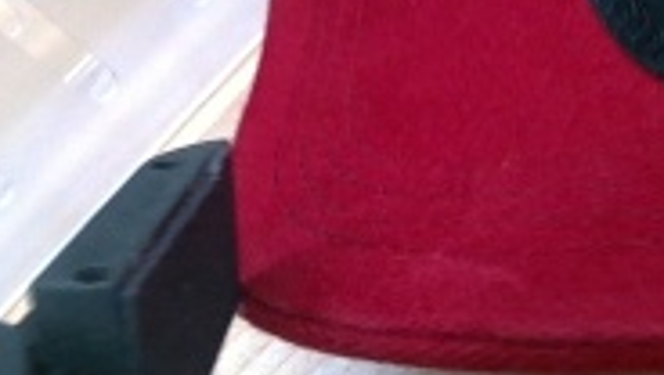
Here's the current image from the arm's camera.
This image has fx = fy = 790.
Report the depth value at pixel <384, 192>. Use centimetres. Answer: 13.4 centimetres
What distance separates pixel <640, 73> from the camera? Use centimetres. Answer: 13.9 centimetres
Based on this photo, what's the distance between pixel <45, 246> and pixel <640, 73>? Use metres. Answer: 0.178 metres
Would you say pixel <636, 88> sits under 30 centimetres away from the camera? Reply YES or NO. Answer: YES
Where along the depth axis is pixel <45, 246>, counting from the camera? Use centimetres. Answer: 24.0 centimetres
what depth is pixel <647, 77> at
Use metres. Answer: 0.137 metres
